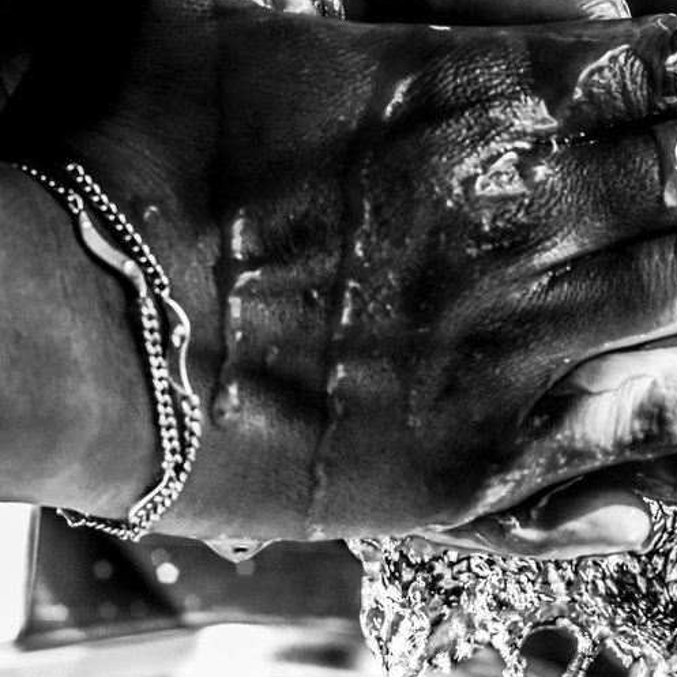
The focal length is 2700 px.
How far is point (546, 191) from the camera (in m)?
0.484
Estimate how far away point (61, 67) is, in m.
0.515
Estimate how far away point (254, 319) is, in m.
0.482
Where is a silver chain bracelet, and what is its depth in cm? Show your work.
Position in the image: (153, 335)
Edge pixels: (81, 166), (172, 503)
Size in pixels = √((172 - 81)² + (503 - 166)²) = 349 px
Real size ≈ 6.2 cm
Distance from the camera = focal length · real size / size in pixels = 2700 · 6.2 / 349 = 48.0 cm
